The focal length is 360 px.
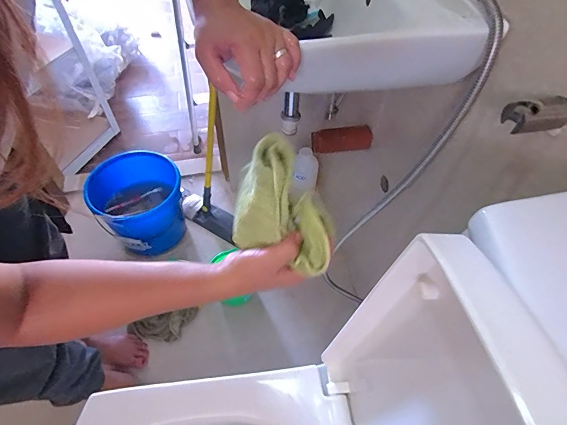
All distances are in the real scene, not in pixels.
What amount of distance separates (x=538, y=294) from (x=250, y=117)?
3.999 feet

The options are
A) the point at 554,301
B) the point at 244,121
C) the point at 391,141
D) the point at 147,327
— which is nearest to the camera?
the point at 554,301

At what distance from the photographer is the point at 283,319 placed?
1.04 meters

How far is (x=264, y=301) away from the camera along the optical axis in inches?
41.81

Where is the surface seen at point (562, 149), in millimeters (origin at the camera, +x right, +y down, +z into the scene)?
(296, -67, 382)

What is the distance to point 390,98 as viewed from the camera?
0.73 metres

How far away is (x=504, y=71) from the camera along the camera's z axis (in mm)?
434

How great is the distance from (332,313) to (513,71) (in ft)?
2.56

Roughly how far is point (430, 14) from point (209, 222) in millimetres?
931

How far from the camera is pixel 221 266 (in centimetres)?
38.9

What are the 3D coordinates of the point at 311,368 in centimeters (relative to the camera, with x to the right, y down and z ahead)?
(4.5, 25.0, 57.6)

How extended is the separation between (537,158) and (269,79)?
0.32m

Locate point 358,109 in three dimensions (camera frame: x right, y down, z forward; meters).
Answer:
(0.171, -0.234, 0.818)

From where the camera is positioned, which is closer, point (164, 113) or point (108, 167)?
point (108, 167)

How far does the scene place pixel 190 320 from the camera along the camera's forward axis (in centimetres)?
100.0

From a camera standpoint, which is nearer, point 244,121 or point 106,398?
point 106,398

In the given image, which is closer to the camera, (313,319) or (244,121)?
(313,319)

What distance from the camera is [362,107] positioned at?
0.81 metres

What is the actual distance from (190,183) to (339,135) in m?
0.70

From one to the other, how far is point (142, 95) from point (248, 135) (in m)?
0.70

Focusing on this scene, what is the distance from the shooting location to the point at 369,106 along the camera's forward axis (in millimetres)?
789

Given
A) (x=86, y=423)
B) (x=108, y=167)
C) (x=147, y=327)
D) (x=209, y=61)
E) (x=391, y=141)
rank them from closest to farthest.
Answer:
(x=209, y=61) < (x=86, y=423) < (x=391, y=141) < (x=147, y=327) < (x=108, y=167)

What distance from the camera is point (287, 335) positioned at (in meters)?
1.01
